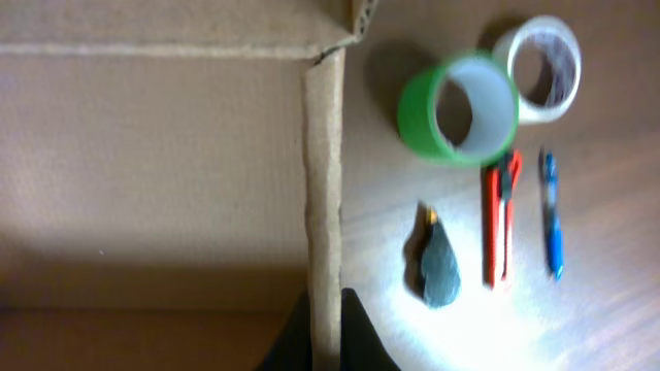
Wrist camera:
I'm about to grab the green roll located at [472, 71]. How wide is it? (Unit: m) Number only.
0.100
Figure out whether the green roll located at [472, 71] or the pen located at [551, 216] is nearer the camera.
green roll
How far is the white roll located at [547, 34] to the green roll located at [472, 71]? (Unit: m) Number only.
0.108
